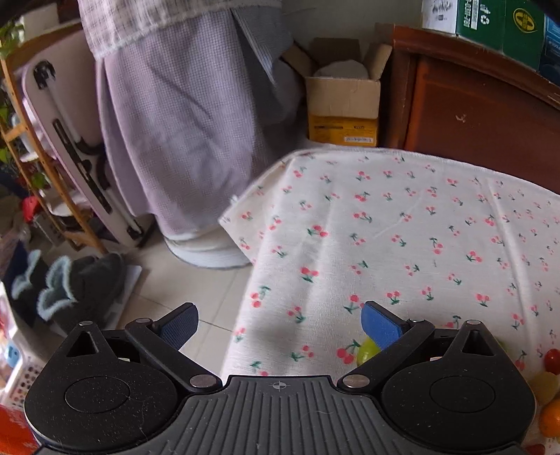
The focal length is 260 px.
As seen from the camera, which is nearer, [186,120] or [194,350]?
[186,120]

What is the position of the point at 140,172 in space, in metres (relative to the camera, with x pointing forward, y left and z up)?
(0.397, 0.245, 0.121)

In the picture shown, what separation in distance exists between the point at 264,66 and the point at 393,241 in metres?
0.310

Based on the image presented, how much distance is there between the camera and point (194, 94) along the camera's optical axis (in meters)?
0.340

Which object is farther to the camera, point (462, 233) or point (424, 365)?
point (462, 233)

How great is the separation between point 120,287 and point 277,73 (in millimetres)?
596

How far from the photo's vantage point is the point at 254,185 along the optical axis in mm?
342

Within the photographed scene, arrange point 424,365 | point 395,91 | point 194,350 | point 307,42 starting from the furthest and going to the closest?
1. point 307,42
2. point 194,350
3. point 395,91
4. point 424,365

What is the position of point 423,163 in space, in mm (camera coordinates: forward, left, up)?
(284, -180, 98)

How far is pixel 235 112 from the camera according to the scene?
0.362 m

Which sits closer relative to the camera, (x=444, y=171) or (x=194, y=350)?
(x=444, y=171)

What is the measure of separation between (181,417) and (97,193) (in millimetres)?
644

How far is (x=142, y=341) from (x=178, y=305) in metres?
0.536

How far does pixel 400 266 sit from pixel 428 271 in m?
0.027

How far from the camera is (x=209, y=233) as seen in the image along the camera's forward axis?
55.1 cm

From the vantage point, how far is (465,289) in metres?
0.178

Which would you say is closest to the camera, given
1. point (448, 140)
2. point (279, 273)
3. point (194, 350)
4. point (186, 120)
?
point (279, 273)

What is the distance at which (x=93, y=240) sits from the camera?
0.581 m

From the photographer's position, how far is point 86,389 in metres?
0.045

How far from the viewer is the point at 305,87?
40.1 cm

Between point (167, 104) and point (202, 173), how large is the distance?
0.459ft

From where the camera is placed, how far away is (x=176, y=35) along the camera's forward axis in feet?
0.865

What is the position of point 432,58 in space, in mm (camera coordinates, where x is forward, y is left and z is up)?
(198, -167, 201)
